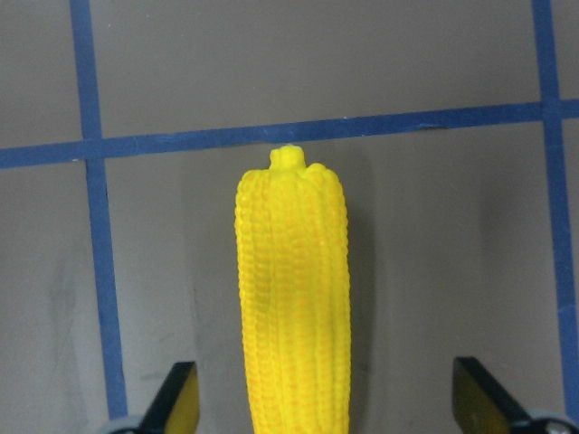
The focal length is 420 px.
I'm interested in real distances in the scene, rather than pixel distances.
| d(the point at (559,165), the point at (469,231)) | 2.2 in. |
| viewer distance to the point at (209,400) | 8.5 in. |
| camera-to-point at (53,299) distance | 8.4 in. |
